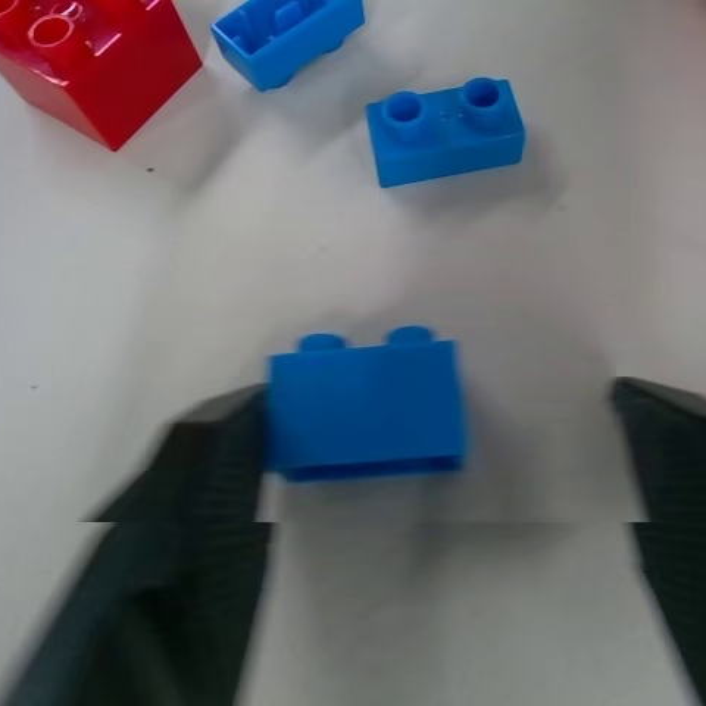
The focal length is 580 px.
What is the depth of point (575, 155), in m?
0.132
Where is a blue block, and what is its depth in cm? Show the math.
Position in the image: (377, 411)
Edges: (270, 410), (462, 397)
Apparent size = sqrt((462 - 270)^2 + (410 - 397)^2) = 192 px
Actual size: about 3.1 cm
Depth = focal length * actual size / apparent size = 580 * 3.1 / 192 = 9.4 cm
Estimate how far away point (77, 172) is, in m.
0.136
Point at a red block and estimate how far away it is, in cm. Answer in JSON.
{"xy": [96, 62], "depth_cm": 12.0}
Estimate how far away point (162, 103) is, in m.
0.141
